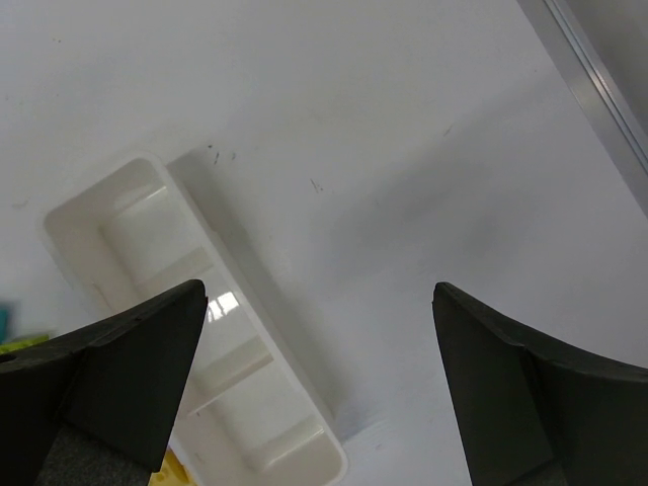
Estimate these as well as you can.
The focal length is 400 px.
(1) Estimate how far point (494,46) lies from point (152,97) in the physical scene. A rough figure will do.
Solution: 0.30 metres
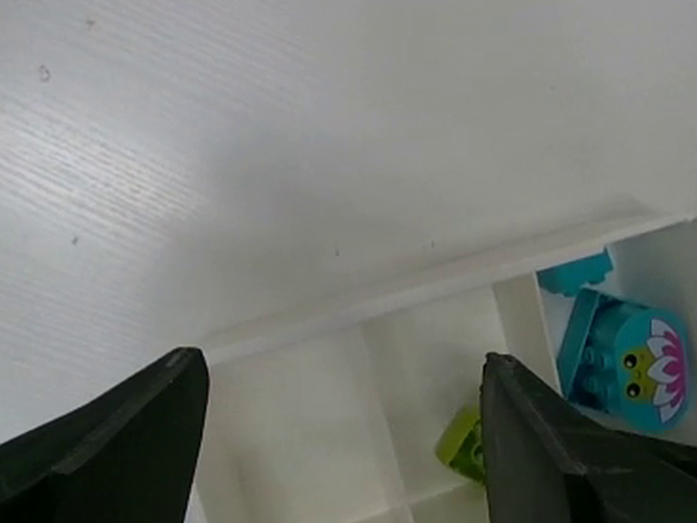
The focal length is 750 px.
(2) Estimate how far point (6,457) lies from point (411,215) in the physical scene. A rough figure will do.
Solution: 0.32 metres
